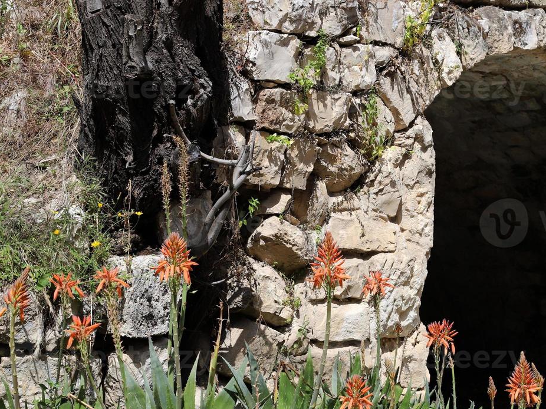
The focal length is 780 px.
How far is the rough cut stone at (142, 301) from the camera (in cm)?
329.1
